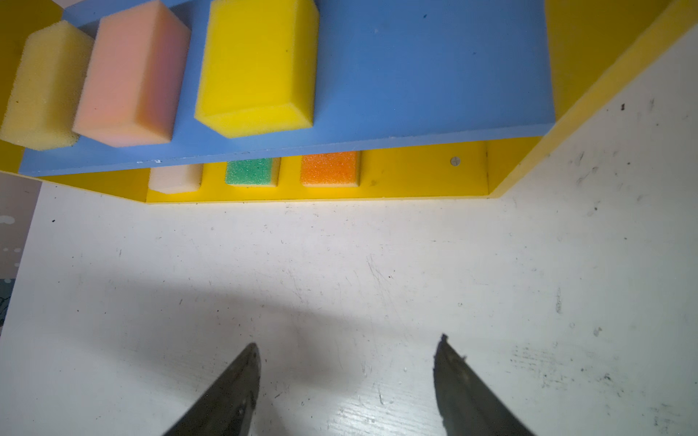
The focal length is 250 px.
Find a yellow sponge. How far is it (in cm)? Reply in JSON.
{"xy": [260, 50], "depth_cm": 14.7}
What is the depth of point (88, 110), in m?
0.19
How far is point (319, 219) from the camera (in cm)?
31.0
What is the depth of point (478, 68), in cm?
13.8
